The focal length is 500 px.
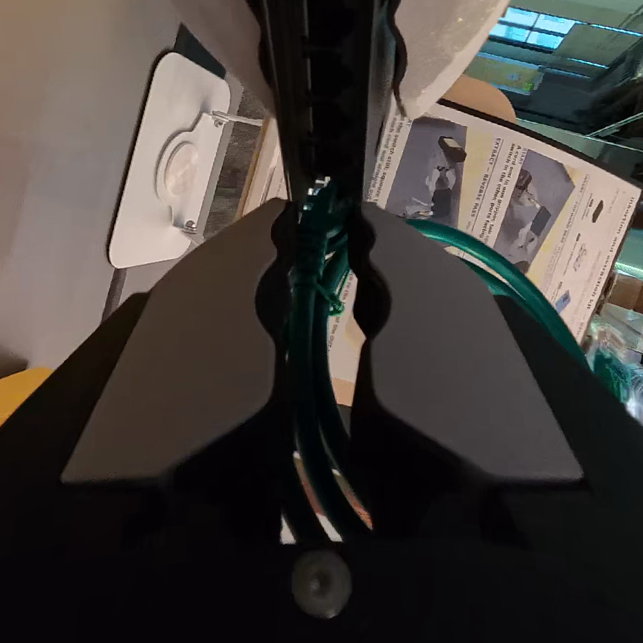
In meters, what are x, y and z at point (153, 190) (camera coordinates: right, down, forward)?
(-0.180, -0.145, 0.522)

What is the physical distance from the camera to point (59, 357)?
49.9 centimetres

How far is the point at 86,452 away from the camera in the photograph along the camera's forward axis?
7.1cm

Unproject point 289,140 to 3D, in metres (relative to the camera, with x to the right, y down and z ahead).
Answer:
(-0.009, -0.048, 0.125)

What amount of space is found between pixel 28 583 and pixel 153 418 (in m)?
0.022

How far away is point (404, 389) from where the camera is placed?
0.078m

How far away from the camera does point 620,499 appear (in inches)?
2.60

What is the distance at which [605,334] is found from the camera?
369.5 centimetres

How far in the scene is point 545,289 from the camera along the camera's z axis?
0.545 m

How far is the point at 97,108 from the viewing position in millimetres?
403

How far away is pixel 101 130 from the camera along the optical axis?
416 millimetres

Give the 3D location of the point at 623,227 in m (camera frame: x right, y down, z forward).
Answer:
(0.354, -0.116, 0.577)

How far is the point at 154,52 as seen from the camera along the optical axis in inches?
17.15
